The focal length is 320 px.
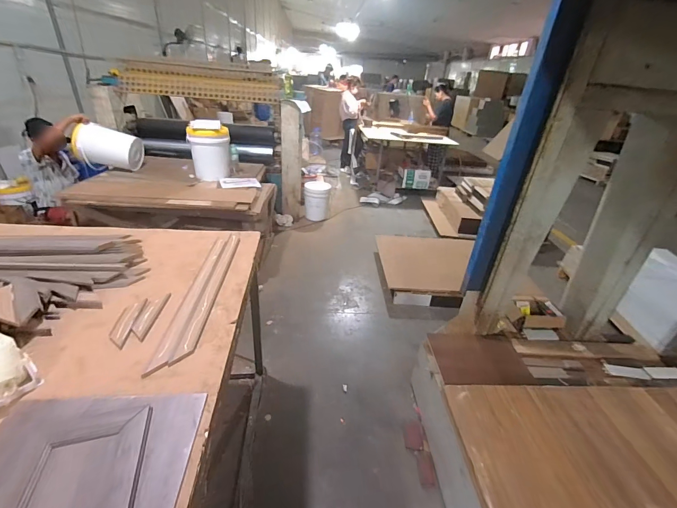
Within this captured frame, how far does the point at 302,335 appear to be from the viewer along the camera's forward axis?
2039 mm

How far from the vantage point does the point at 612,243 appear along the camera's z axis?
1.472 meters

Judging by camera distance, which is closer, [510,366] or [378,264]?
[510,366]

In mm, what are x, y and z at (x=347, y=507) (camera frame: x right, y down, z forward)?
(35, 955, 1206)

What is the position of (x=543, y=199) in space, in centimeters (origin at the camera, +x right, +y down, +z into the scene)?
(83.1, -22.0, 129.3)

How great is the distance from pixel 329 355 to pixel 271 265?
96.7cm

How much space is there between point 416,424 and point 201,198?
1871 mm

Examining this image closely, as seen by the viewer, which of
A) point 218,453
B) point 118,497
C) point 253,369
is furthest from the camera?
point 253,369

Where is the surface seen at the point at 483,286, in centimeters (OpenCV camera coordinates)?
(69.2, 15.4, 152.9)

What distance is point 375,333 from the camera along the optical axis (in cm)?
213.3

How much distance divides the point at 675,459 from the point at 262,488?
1525 mm

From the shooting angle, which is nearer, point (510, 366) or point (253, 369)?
point (510, 366)

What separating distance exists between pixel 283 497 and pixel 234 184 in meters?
1.944

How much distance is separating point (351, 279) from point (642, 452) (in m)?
1.810

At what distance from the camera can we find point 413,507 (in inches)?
48.65

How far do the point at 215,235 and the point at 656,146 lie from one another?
67.53 inches

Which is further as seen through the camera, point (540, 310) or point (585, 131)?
point (540, 310)

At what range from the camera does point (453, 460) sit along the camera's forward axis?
1250 mm

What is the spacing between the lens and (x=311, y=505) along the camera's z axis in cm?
118.1

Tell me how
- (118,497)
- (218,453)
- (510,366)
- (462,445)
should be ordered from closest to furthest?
(118,497) → (462,445) → (218,453) → (510,366)

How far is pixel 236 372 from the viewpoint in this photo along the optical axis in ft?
5.559

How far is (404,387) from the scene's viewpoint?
177.3 centimetres

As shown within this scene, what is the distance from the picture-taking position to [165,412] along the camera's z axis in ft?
2.087
